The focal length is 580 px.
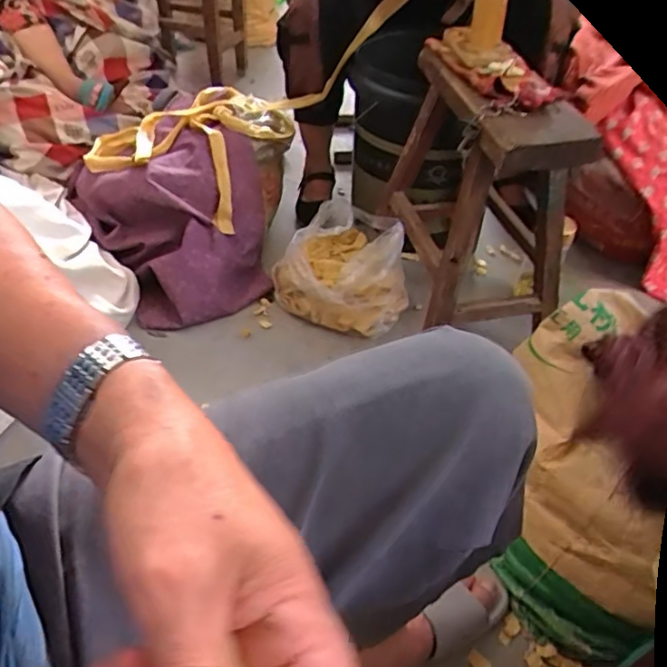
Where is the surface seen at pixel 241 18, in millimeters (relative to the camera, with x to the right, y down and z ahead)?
(-303, -1036, 1914)

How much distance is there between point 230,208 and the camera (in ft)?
3.774

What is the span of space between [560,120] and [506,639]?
0.686 meters

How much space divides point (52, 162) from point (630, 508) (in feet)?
4.544

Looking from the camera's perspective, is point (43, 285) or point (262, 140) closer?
point (43, 285)

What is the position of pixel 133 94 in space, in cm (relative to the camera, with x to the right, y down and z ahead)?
(-55.8, -66.7, 162.6)

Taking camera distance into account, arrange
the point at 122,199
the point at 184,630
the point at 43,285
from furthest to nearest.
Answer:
the point at 122,199
the point at 43,285
the point at 184,630

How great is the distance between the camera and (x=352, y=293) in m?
1.028

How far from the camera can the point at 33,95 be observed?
4.680 ft

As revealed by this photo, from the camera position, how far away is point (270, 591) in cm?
19.6

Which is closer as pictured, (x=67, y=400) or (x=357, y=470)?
(x=67, y=400)

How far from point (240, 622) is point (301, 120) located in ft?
3.906

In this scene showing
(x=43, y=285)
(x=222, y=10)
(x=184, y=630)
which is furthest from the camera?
(x=222, y=10)

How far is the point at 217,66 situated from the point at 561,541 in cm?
192.4

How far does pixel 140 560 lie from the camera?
0.187 m

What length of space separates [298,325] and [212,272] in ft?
0.613

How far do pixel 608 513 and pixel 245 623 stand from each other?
585 mm

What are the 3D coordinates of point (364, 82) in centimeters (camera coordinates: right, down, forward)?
(5.7, -45.6, 105.6)

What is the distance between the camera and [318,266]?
1113 mm

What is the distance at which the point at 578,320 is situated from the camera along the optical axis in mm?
715

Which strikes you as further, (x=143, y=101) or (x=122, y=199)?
(x=143, y=101)

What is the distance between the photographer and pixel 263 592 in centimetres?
19.5

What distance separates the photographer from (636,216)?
48.47 inches
